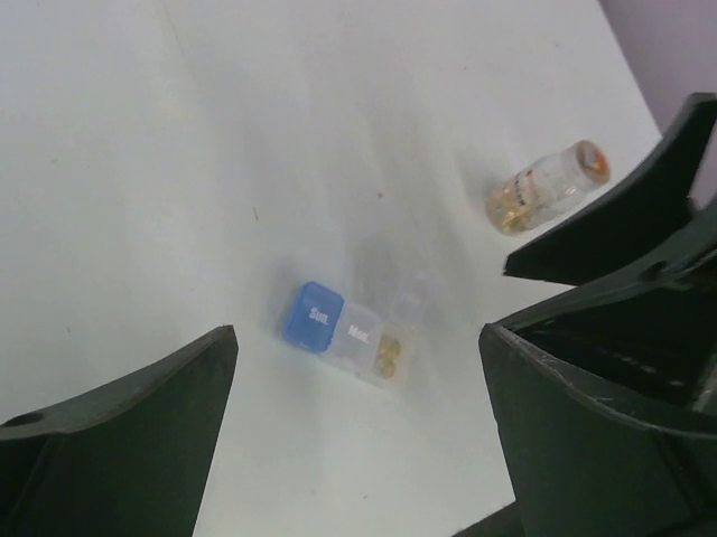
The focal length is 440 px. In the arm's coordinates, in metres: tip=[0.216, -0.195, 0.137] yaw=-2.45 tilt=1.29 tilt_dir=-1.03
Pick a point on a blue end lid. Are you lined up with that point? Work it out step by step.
Blue end lid: at (312, 319)
Going straight down, the gripper lands at: (257, 372)
Gap right in the image ~ 0.023 m
Gap up in the image ~ 0.030 m
Image right, in the arm's axes = (cos(yaw), sin(yaw)) = (cos(-2.45), sin(-2.45)) = (-0.770, -0.638)
Image up, in the arm's axes = (-sin(yaw), cos(yaw)) = (0.638, -0.770)
Move = gap right * image right + gap up * image up = 0.023 * (-0.770, -0.638) + 0.030 * (0.638, -0.770) = (0.001, -0.038) m
Goal = tip + move = (0.216, -0.195) + (0.001, -0.038) = (0.217, -0.233) m
Length of the move = sqrt(0.001**2 + (-0.038)**2) = 0.038 m
Lined up (within 0.02 m)? 0.038 >= 0.02, so no
